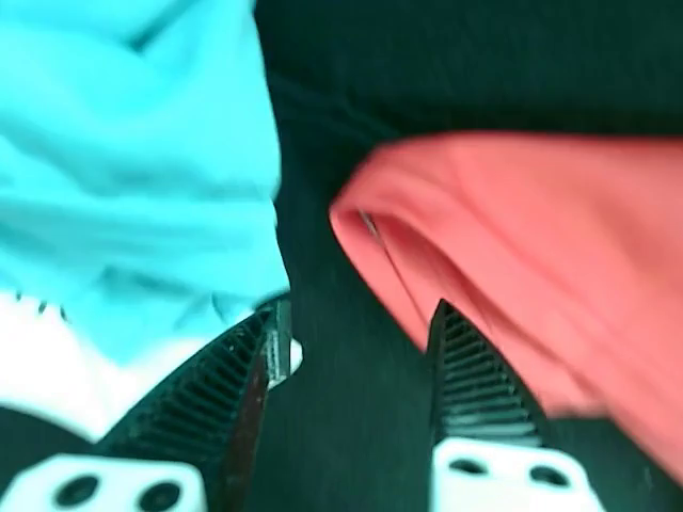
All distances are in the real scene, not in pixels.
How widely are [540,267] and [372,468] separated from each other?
0.110 meters

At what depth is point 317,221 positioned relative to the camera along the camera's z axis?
0.189 metres

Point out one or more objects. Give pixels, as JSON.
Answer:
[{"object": "red shirt", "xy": [534, 236]}]

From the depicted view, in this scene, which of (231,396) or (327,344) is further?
(327,344)

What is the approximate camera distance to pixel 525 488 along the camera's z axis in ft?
0.235

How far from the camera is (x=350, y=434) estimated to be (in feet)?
0.666

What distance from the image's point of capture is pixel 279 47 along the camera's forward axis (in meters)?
0.171

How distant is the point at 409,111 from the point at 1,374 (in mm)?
189

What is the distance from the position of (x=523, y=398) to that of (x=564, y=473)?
0.71 inches

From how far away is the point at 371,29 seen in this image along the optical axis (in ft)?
0.545

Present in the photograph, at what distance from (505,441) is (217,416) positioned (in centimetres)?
5.2

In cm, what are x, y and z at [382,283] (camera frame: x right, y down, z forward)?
(1.7, 1.1, 19.2)

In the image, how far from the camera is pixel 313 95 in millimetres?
180

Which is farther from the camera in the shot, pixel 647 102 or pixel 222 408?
pixel 647 102

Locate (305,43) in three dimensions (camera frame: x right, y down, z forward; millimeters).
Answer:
(-12, -75, 170)

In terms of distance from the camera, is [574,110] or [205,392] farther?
[574,110]

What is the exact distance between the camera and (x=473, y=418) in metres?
0.087

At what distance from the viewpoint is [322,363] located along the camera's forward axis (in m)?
0.196
